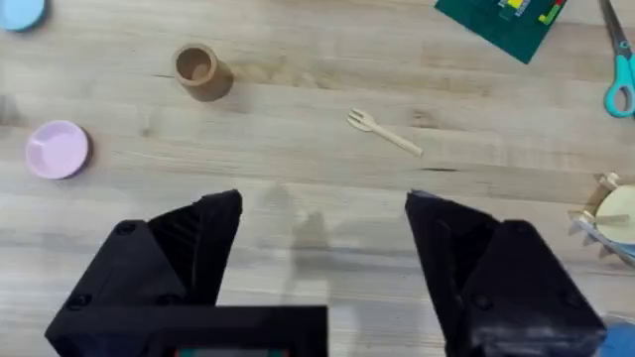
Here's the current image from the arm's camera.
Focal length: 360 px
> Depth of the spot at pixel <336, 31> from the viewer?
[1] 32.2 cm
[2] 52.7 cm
2
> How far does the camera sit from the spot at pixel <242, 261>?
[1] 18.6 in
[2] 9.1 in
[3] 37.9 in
1
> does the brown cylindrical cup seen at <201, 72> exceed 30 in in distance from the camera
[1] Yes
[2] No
2
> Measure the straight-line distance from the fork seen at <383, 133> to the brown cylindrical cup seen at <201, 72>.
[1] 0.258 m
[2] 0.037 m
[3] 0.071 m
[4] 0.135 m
1
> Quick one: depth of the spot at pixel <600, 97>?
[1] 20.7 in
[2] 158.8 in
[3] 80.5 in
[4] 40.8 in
1
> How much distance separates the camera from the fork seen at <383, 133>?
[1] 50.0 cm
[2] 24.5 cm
1
